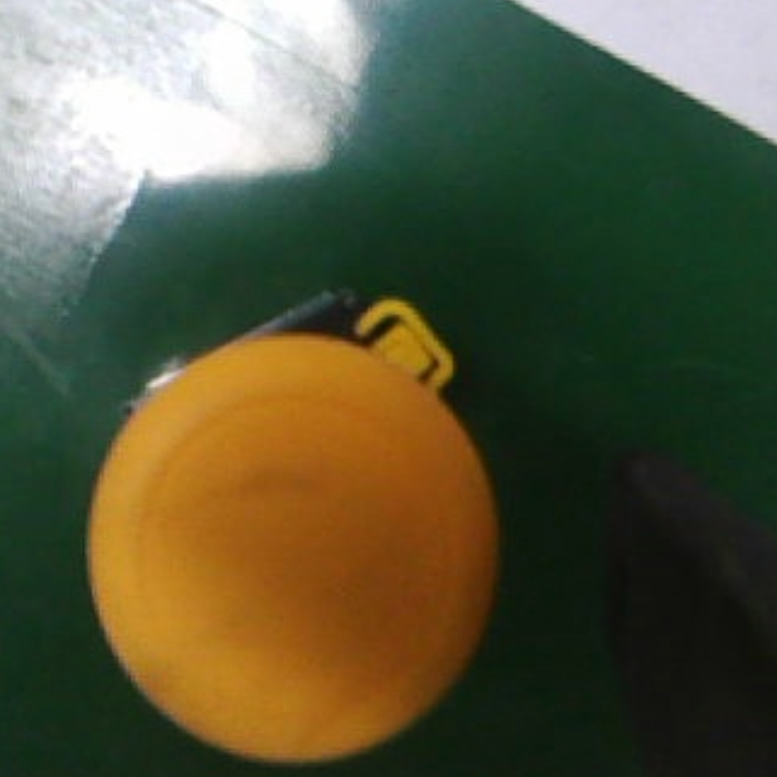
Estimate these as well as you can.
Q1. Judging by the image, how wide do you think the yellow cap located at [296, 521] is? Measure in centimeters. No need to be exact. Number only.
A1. 4

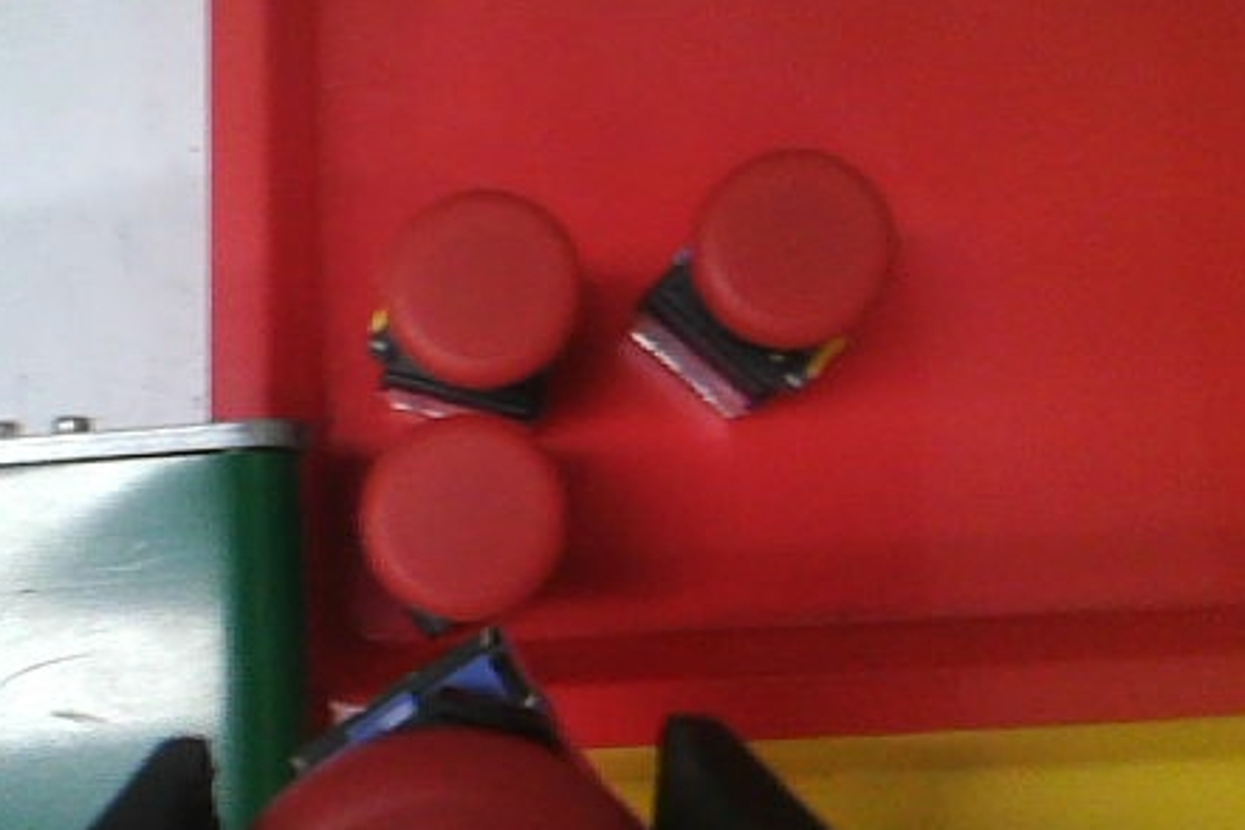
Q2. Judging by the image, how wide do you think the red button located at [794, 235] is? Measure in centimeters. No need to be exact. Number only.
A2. 3

